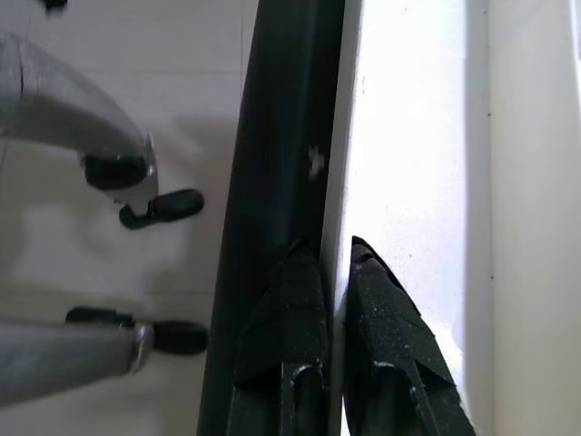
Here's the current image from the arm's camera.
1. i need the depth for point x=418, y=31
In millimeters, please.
Its depth is about 169 mm.
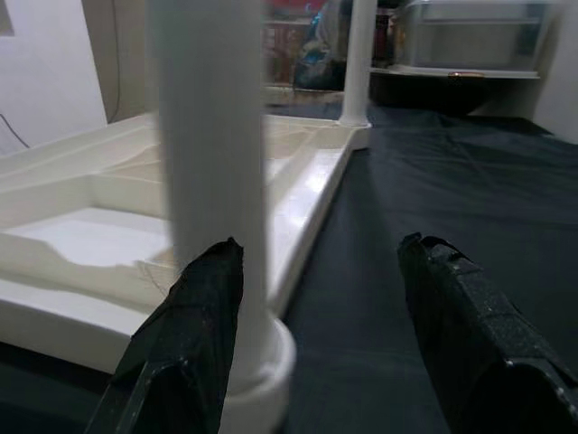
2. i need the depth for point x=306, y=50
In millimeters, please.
Its depth is about 1164 mm.
